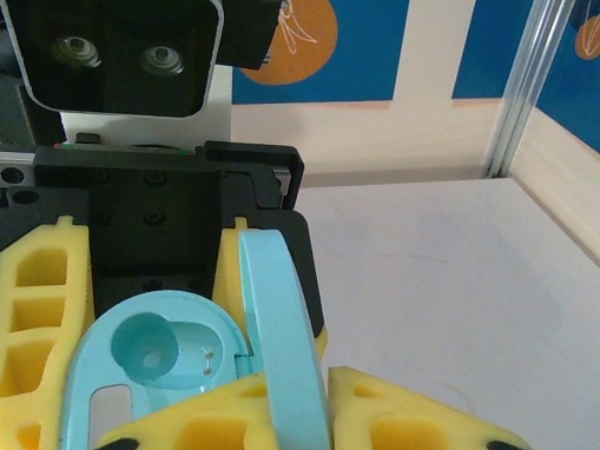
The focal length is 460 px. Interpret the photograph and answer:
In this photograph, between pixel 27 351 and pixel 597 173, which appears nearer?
pixel 27 351

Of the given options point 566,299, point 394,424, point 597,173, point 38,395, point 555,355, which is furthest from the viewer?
point 597,173

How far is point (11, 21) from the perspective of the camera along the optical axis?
0.290 feet

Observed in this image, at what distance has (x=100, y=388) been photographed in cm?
9.7

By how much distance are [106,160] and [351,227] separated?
58.5 cm

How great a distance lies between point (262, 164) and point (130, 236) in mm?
48

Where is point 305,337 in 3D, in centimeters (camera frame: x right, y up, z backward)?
(0.1, -1.8, -7.5)

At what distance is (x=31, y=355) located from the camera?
10.2cm

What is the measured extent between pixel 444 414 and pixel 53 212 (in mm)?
105

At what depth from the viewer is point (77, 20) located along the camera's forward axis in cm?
9.0

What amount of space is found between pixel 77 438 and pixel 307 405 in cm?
5.3

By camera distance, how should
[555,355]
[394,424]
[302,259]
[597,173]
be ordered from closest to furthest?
1. [394,424]
2. [302,259]
3. [555,355]
4. [597,173]

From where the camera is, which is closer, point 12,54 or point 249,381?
point 249,381

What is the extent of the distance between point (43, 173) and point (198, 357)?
0.229 feet

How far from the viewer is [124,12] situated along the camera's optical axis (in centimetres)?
9.1

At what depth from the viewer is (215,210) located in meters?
0.15

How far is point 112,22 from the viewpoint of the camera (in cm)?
9.2

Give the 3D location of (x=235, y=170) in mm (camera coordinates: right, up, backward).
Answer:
(-21, 17, -147)

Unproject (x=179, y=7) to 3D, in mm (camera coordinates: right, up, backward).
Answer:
(-24, 44, -92)

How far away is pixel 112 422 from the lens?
9.4 cm

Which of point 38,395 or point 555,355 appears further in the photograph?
point 555,355

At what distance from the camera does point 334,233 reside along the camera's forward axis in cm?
69.1

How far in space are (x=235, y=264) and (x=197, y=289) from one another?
41 millimetres
